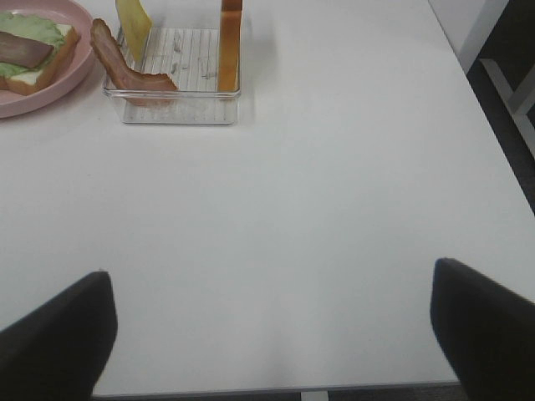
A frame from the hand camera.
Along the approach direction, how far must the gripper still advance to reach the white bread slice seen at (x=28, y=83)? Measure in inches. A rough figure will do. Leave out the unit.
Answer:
14
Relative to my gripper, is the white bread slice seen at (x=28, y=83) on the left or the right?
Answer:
left
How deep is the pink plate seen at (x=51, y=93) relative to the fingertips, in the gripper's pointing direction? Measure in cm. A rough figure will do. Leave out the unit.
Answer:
34
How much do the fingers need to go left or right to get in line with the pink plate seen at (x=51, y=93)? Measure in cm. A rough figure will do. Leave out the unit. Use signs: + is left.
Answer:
21
